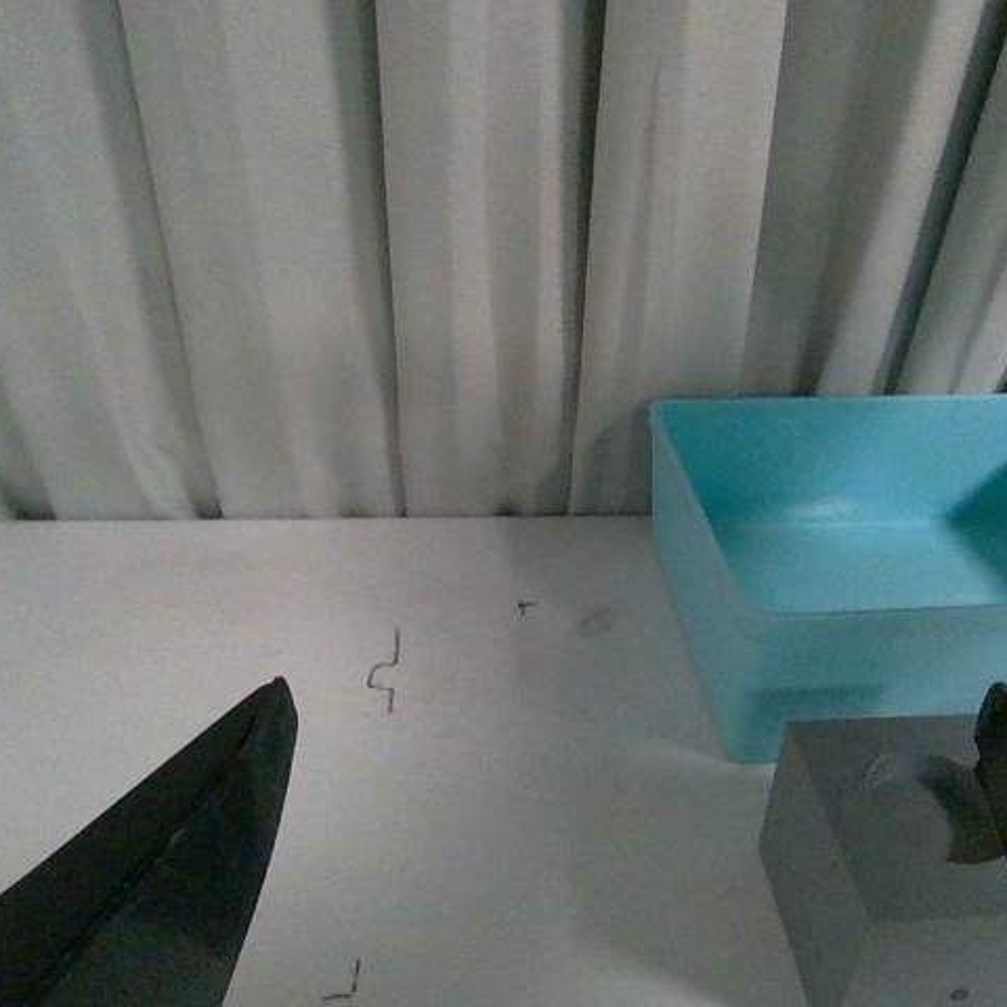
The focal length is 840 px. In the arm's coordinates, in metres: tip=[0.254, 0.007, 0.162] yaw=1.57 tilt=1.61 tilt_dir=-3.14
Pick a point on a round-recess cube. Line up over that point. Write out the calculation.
Round-recess cube: pixel (901, 861)
Spot straight below the gripper: below the image
Error right in the image: about 0.120 m
Error up in the image: about 0.117 m
Image right, in the arm's axes = (cos(yaw), sin(yaw)) = (cos(1.57), sin(1.57)) = (0.001, 1.000)
Image up, in the arm's axes = (-sin(yaw), cos(yaw)) = (-1.000, 0.001)
Move = error right * image right + error up * image up = 0.120 * (0.001, 1.000) + 0.117 * (-1.000, 0.001) = (-0.117, 0.120) m
Target = tip + move = (0.254, 0.007) + (-0.117, 0.120) = (0.137, 0.127) m
Length of the move = sqrt((-0.117)^2 + 0.120^2) = 0.168 m
Lined up already (within 0.02 m)? 0.168 >= 0.02, so no
